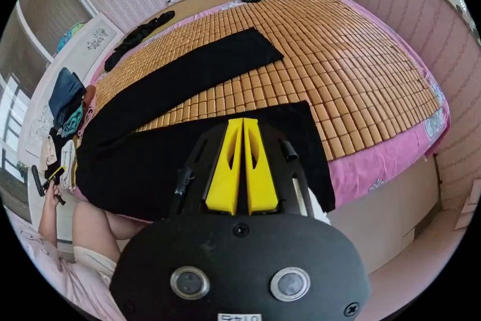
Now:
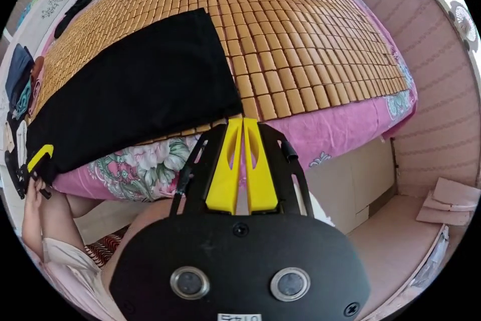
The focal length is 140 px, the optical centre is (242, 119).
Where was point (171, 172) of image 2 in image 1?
hidden
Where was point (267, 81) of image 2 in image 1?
[335, 127]
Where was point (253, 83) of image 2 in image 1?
[325, 129]
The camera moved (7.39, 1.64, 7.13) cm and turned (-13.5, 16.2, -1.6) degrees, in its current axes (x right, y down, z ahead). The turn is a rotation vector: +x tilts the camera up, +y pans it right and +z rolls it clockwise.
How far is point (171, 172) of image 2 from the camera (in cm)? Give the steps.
Same point in image 1: hidden, so can't triangulate
Estimated depth ≈ 19.0 cm
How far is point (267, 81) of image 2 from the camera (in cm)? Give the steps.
Same point in image 1: (335, 127)
Lens distortion: too large to triangulate
Estimated depth ≈ 22.3 cm
